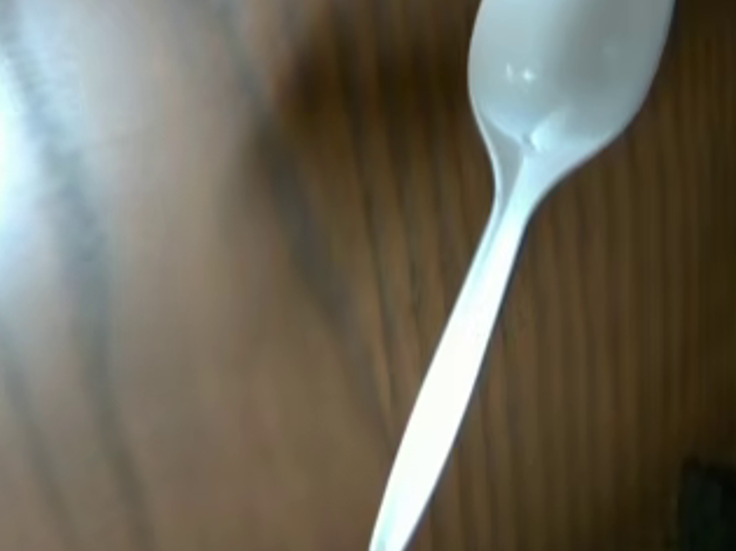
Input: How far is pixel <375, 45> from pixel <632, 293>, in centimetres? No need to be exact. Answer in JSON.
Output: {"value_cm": 8}
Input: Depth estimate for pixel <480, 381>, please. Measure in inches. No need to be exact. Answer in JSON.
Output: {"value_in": 7}
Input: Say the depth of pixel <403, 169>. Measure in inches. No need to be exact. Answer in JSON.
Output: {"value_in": 6}
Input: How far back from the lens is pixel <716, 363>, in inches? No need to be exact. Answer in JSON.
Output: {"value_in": 7}
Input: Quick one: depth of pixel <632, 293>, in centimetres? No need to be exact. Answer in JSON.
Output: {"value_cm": 17}
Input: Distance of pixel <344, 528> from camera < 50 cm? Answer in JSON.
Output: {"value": true}
